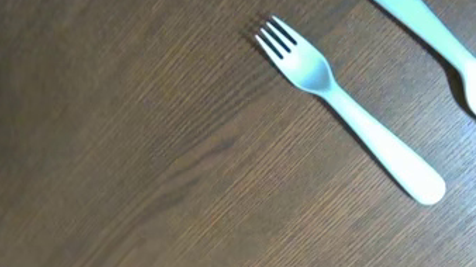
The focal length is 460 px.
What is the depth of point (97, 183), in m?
0.321
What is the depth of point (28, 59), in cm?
31.1
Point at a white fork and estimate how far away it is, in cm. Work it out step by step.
Pixel: (295, 55)
Edge pixels: (263, 26), (437, 200)
Span in the image = sqrt((437 - 263)**2 + (200 - 26)**2) = 246 px
Actual span ~ 16.0 cm
Distance = focal length * actual span / span in the image = 460 * 16.0 / 246 = 29.9 cm
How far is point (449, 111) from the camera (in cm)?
29.4
